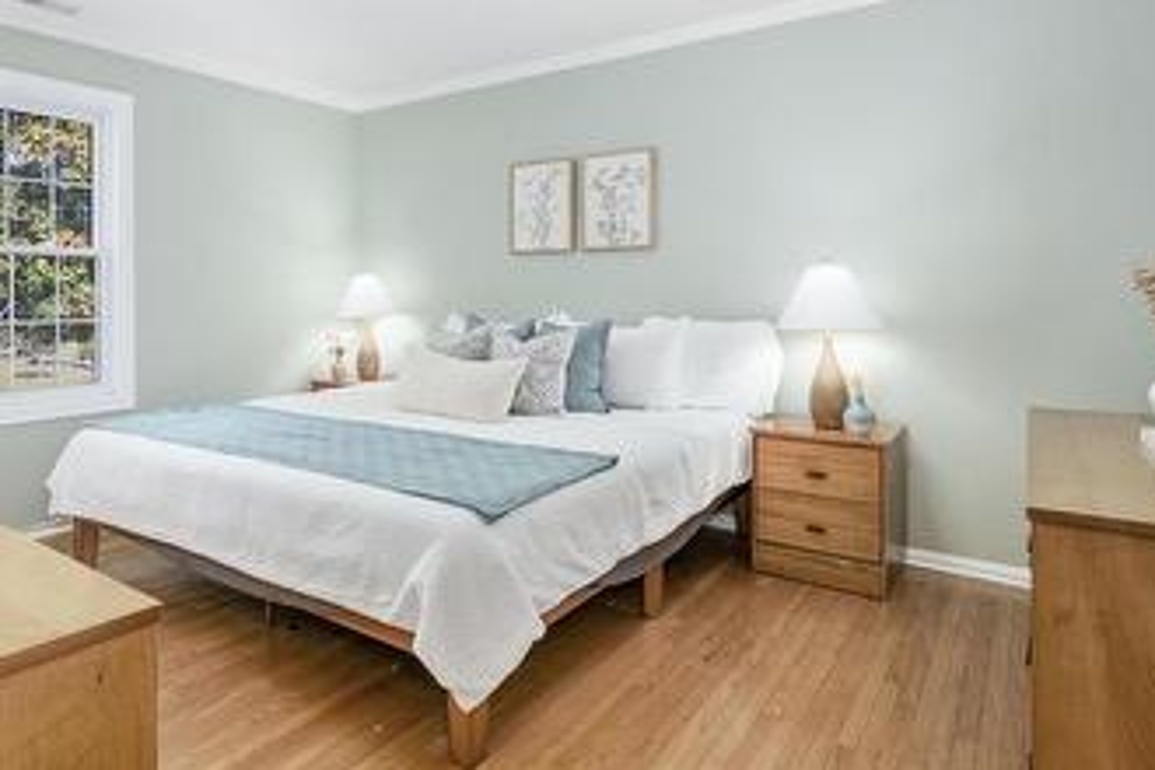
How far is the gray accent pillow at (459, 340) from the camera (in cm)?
356.7
